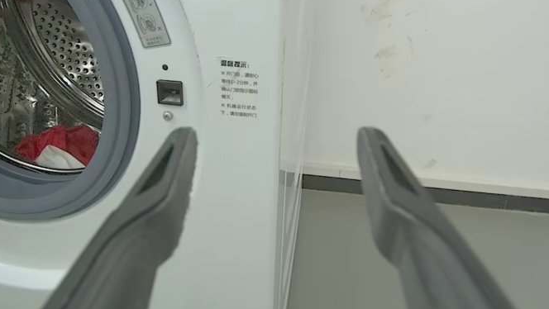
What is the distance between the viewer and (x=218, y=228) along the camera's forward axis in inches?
15.31

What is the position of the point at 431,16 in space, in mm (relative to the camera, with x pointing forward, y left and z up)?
(829, -326, 289)

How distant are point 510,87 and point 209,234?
775 millimetres

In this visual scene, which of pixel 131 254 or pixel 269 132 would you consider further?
pixel 269 132

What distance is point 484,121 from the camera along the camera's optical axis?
915 mm

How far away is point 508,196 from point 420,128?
0.27 metres

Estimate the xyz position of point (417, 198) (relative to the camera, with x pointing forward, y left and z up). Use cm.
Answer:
(8.9, -3.1, -0.9)

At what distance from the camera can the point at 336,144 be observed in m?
1.00

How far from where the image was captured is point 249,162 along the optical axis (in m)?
0.35

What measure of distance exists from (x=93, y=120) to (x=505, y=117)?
87.9 centimetres

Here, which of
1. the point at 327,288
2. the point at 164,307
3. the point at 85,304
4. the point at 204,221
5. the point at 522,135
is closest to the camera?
the point at 85,304

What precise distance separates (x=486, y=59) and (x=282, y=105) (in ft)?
2.33

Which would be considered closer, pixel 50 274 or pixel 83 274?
pixel 83 274

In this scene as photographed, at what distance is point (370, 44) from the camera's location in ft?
2.87

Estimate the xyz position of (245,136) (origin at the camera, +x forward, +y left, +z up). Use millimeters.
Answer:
(336, 24, 15)

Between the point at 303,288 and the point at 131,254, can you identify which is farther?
the point at 303,288

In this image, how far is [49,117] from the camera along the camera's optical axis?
0.74m

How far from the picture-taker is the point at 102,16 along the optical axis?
32.2cm

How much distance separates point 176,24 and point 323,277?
2.070ft

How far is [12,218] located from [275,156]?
0.32m

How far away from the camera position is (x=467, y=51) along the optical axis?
2.790ft

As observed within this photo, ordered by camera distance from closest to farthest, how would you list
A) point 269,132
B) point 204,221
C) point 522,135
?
point 269,132 → point 204,221 → point 522,135

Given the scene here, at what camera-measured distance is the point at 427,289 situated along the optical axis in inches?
2.97
